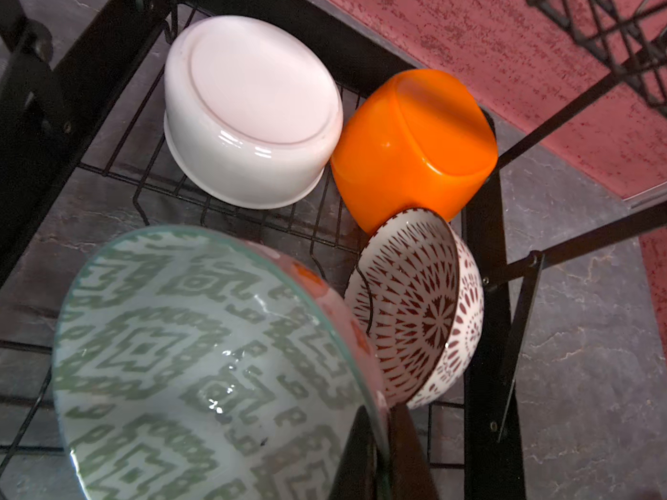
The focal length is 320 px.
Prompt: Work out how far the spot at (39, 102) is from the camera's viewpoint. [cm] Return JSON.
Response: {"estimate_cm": 14.6}

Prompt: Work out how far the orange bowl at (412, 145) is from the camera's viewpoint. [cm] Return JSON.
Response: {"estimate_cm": 18.9}

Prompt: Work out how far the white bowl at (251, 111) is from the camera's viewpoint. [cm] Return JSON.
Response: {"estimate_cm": 18.6}

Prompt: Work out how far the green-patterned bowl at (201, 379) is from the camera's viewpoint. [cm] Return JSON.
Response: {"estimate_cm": 14.9}

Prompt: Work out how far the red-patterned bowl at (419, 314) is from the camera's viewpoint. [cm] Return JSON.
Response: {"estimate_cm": 22.5}

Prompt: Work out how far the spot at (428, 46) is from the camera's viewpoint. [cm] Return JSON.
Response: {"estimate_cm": 39.8}

